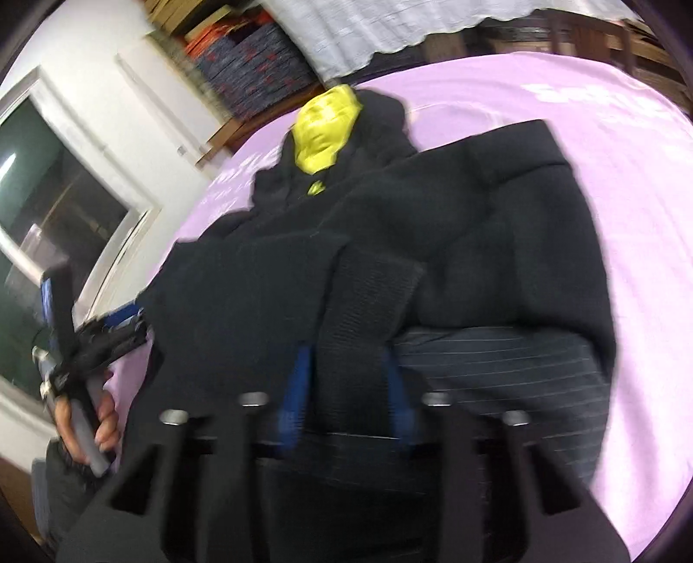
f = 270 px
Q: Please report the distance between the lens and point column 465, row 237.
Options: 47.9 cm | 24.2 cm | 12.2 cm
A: 12.2 cm
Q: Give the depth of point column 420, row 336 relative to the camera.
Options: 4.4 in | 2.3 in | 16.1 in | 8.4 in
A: 4.4 in
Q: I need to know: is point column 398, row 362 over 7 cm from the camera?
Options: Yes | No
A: Yes
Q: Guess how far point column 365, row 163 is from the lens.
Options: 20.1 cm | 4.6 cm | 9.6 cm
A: 20.1 cm
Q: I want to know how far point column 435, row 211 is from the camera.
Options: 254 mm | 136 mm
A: 136 mm
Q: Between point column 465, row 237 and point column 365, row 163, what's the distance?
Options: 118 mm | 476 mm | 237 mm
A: 118 mm
